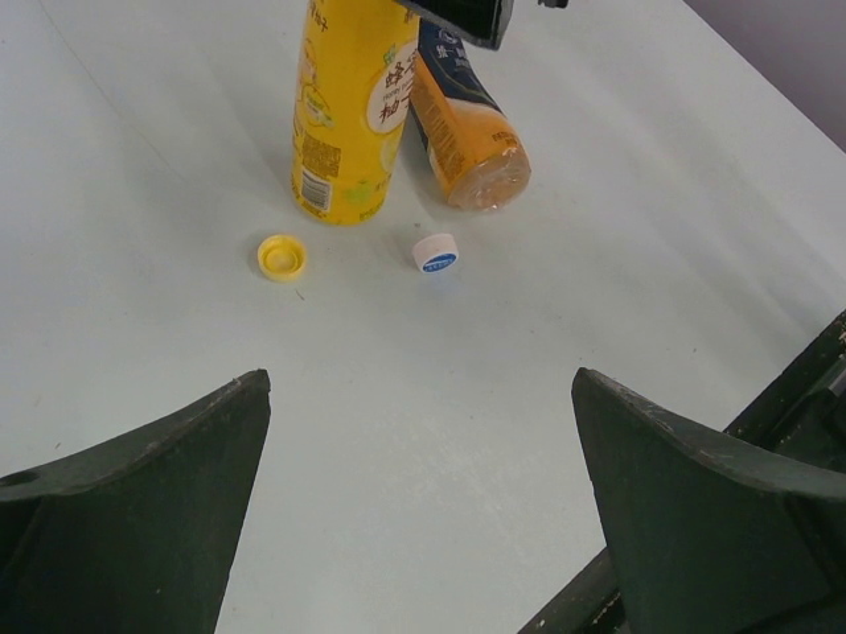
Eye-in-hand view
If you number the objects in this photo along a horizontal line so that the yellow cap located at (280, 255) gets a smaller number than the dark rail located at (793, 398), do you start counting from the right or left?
Left.
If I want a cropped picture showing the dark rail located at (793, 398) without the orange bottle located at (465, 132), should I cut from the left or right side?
Left.
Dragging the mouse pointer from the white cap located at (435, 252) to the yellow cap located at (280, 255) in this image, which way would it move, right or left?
Left.
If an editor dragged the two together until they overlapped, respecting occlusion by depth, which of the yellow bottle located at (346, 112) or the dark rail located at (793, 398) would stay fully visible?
The yellow bottle.
